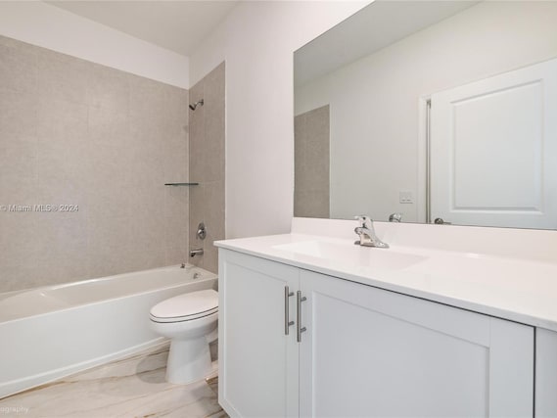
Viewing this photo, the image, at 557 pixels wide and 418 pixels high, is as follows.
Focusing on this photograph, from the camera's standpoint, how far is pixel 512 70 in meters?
0.84

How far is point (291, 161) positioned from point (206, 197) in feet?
3.78

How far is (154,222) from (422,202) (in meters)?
2.27

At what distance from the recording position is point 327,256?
119 centimetres

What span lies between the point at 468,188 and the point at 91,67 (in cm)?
277

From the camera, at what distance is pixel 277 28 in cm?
160

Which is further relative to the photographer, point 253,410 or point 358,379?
point 253,410

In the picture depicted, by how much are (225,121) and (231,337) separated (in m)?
1.64

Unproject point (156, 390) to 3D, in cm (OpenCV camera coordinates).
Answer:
(-69, 102, 141)

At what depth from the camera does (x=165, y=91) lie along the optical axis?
8.21 feet

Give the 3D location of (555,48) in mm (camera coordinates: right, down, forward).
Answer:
(797, -464, 781)

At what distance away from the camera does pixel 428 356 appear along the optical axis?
0.55 metres

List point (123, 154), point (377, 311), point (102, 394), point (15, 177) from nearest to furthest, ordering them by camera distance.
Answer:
point (377, 311), point (102, 394), point (15, 177), point (123, 154)

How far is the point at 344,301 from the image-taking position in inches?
27.4

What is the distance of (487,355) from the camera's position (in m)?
0.48

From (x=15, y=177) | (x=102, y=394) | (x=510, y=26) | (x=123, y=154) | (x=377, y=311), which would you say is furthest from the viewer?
(x=123, y=154)

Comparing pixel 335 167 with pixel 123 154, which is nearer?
pixel 335 167

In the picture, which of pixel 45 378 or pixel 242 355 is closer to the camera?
pixel 242 355

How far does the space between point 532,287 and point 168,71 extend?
9.78 ft

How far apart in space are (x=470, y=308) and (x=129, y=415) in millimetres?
1550

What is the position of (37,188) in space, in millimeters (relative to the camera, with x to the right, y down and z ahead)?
(-1835, -157, 1855)

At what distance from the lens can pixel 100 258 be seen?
6.97ft

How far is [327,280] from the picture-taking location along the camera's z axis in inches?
28.9
